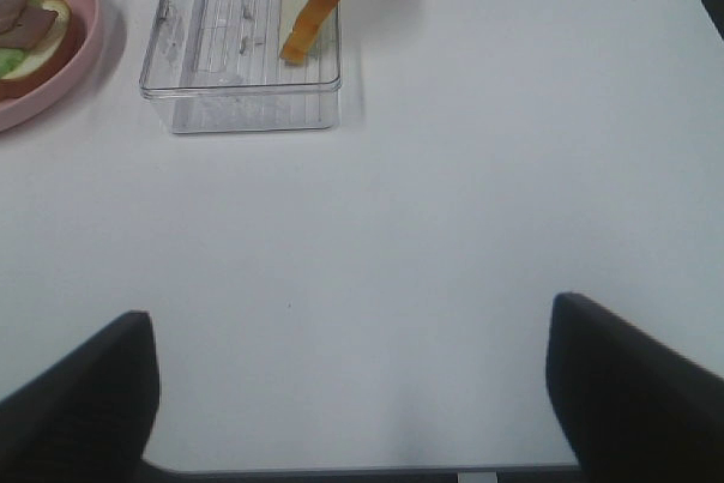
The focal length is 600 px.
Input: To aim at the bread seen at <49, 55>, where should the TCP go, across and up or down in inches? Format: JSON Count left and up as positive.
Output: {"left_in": 8.2, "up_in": 0.2}
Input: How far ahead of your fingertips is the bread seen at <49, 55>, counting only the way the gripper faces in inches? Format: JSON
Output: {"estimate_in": 14.0}
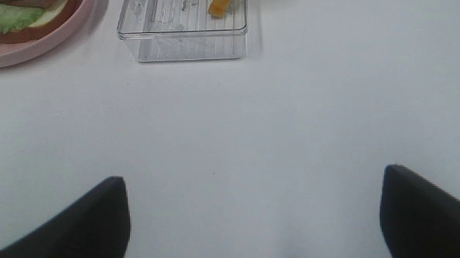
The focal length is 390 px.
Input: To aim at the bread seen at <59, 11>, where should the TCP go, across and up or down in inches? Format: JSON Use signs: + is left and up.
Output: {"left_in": 8.2, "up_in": 0.2}
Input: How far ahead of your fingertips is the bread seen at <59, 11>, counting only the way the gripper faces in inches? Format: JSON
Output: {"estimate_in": 14.0}
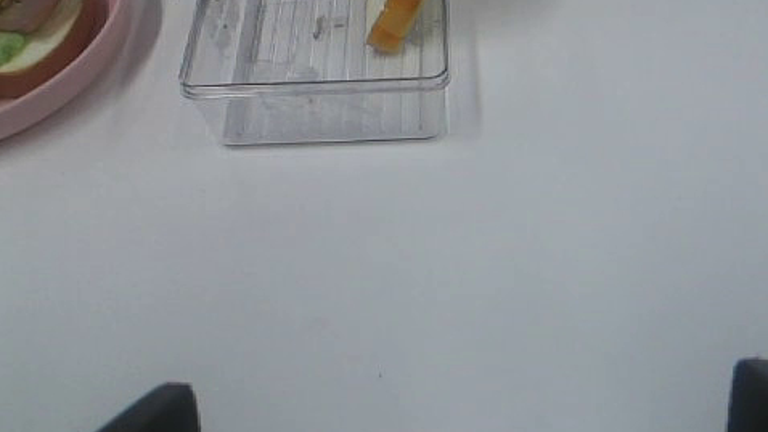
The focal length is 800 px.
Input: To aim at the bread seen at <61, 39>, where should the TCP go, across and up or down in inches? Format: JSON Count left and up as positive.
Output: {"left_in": 8.1, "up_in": 0.2}
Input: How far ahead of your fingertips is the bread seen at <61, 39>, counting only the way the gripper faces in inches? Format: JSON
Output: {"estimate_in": 14.1}
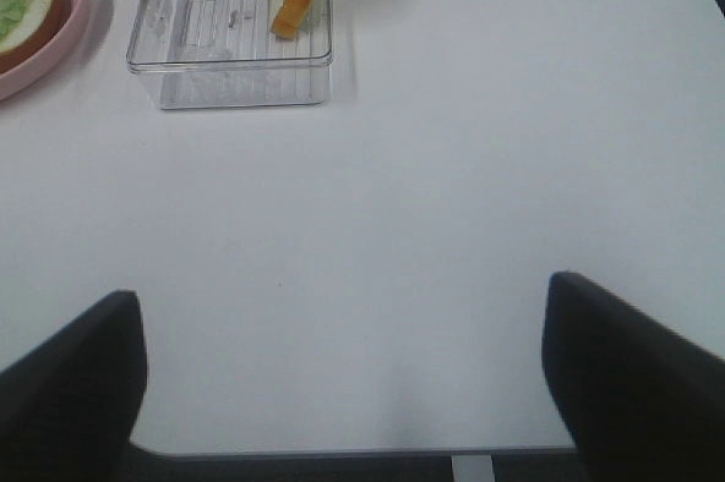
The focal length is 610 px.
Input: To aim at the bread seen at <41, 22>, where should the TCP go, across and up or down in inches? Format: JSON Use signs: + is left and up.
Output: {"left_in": 8.1, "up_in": 0.4}
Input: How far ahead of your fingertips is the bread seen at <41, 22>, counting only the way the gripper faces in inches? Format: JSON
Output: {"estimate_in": 14.2}
